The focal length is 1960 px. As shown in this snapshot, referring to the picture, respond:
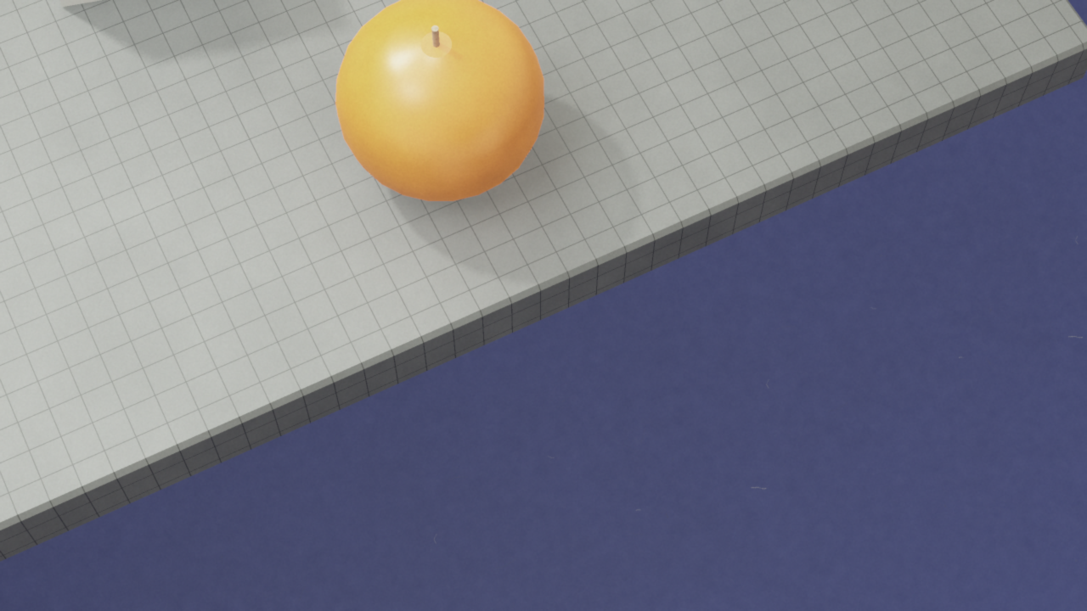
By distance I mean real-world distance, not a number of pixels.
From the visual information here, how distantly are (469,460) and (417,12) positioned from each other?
2.788 feet

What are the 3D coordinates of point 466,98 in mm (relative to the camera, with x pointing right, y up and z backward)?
(-27, 73, -696)

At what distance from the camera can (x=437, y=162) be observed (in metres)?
0.703

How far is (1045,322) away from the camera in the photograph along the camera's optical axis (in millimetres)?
1581

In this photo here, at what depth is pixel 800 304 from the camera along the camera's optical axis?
158.7 cm

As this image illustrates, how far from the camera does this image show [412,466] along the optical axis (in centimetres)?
152.5

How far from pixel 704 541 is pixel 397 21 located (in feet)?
2.818

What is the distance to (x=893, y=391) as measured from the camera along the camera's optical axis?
1.554 metres

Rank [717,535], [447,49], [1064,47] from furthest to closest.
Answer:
[717,535] > [1064,47] > [447,49]

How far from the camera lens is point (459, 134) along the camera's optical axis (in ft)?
2.290

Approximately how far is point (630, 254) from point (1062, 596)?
850mm

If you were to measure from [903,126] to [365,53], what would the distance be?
8.49 inches

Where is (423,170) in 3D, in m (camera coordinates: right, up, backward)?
(-0.043, 0.049, -0.706)

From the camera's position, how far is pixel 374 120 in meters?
0.702

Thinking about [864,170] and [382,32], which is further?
[864,170]

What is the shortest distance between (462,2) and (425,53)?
0.030 metres

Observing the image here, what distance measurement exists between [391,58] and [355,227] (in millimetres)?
78

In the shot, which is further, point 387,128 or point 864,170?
point 864,170

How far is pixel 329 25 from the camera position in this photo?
2.586ft

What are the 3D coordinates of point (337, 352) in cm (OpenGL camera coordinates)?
(-7.6, -1.7, -72.6)

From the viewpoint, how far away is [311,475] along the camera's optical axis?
4.991 feet

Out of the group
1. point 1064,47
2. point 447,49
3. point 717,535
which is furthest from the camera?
point 717,535

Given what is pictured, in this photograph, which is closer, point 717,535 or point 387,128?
point 387,128
